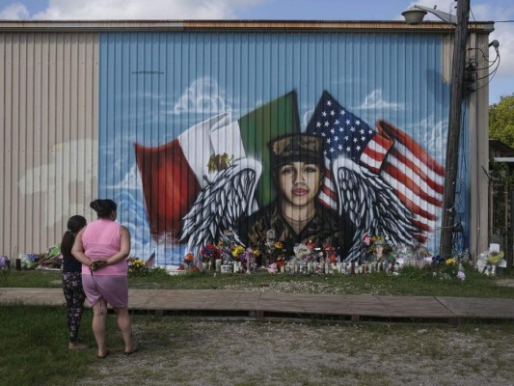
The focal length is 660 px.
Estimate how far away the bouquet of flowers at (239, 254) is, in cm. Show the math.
Edge pixels: (238, 245), (238, 261)
True size ≈ 32.4 cm
Size in the image = 261 - 245 = 16 px
Depth = focal length * true size / size in the image = 660 * 32.4 / 16 = 1336.5 cm
